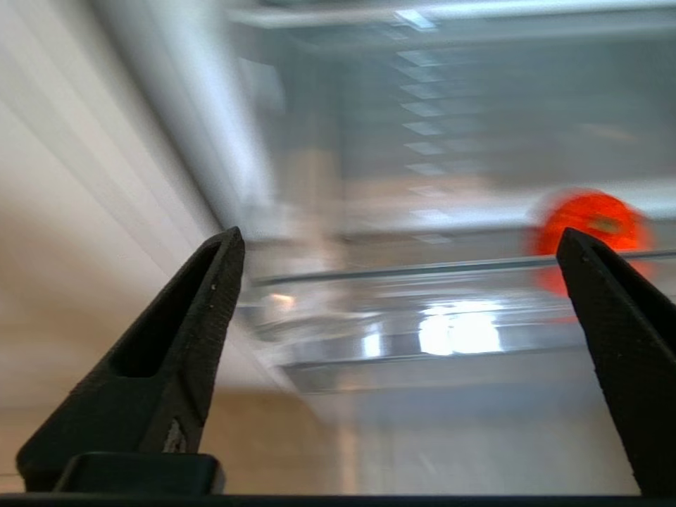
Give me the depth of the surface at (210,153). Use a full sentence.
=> The distance between the camera and the surface at (210,153) comes out to 34.4 cm.
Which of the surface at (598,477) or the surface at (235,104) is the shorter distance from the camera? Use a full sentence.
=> Between the surface at (235,104) and the surface at (598,477), the nearer to the camera turns out to be the surface at (235,104).
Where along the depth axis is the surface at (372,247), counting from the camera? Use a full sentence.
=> The surface at (372,247) lies at roughly 45.3 cm from the camera.
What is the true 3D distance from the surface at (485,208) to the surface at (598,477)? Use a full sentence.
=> Going straight from the surface at (485,208) to the surface at (598,477) covers 90.1 cm.
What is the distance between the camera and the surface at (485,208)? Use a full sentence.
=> The picture puts the surface at (485,208) at a depth of 41.8 cm.
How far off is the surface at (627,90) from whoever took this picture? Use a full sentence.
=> Looking through the camera, the surface at (627,90) is about 41.0 cm away.
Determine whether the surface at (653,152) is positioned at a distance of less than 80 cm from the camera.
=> yes
